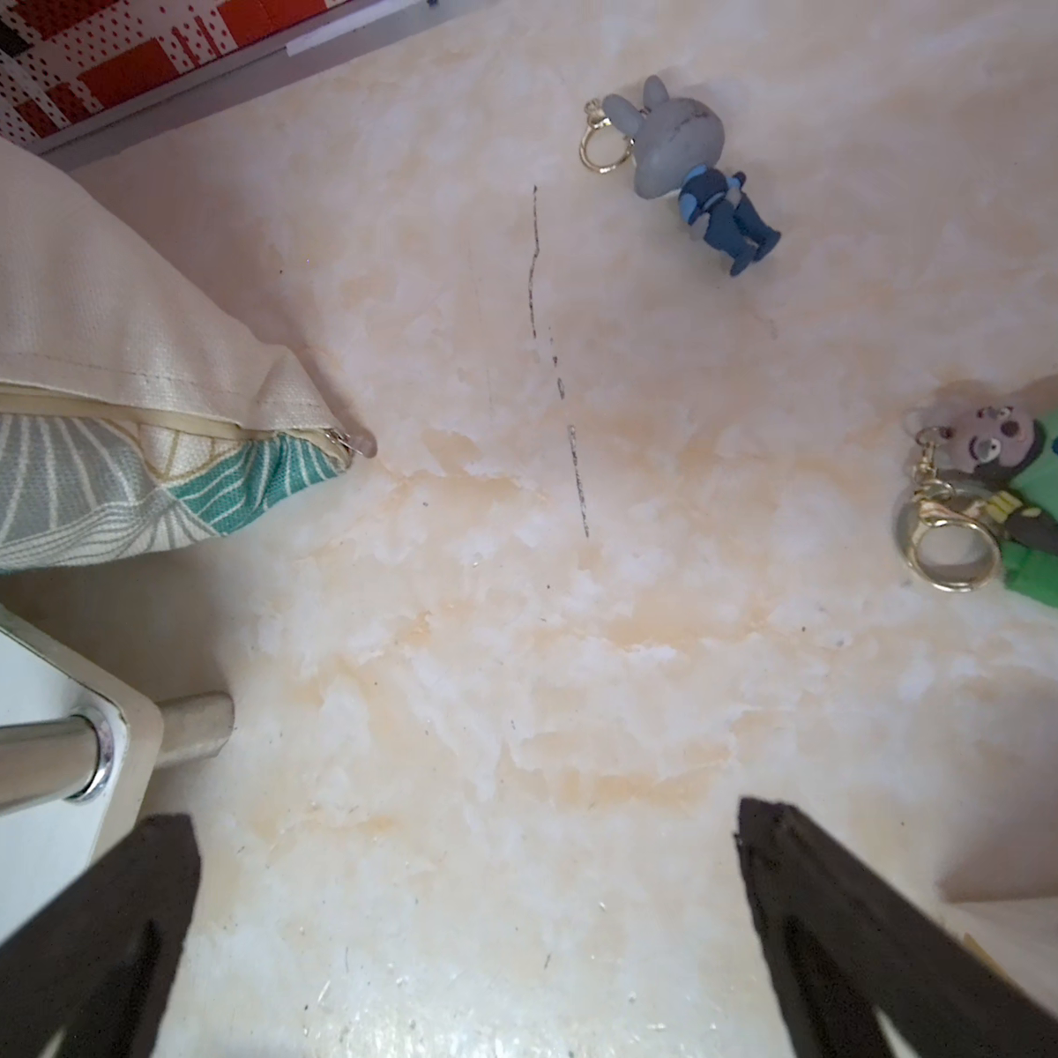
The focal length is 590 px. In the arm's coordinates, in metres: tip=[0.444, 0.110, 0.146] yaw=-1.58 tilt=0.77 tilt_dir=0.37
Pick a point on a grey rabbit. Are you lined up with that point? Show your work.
Grey rabbit: at (672, 130)
Where the gripper would land if lowered straight down: (592, 758)
Gap right in the picture ~ 0.044 m
Gap up in the picture ~ 0.203 m
Picture right, in the arm's axes = (cos(yaw), sin(yaw)) = (cos(-1.58), sin(-1.58)) = (-0.009, -1.000)
Picture up, in the arm's axes = (-sin(yaw), cos(yaw)) = (1.000, -0.009)
Move = gap right * picture right + gap up * picture up = 0.044 * (-0.009, -1.000) + 0.203 * (1.000, -0.009) = (0.203, -0.046) m
New position = tip + move = (0.444, 0.110) + (0.203, -0.046) = (0.647, 0.064) m
Distance to move = sqrt(0.203**2 + (-0.046)**2) = 0.208 m
Lined up (within 0.02 m)? 0.208 >= 0.02, so no
